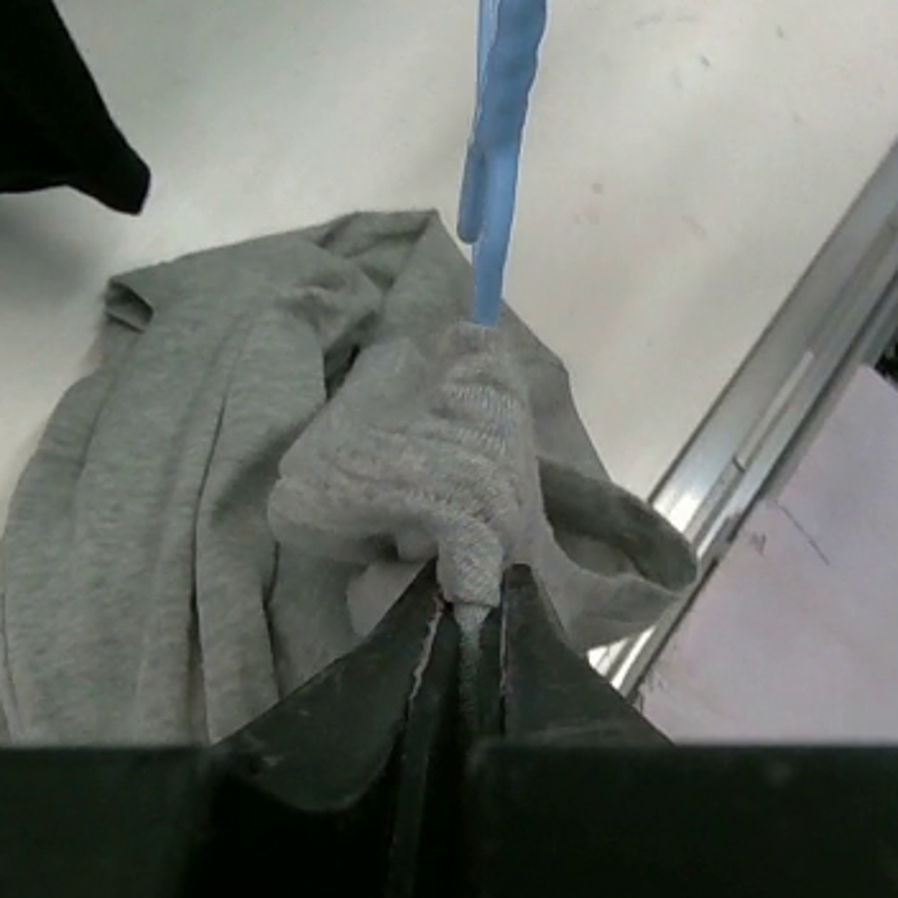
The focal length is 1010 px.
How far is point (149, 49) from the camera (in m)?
0.44
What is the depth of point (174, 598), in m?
0.32
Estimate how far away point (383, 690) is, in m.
0.09
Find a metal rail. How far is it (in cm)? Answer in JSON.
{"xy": [820, 335], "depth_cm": 49.8}
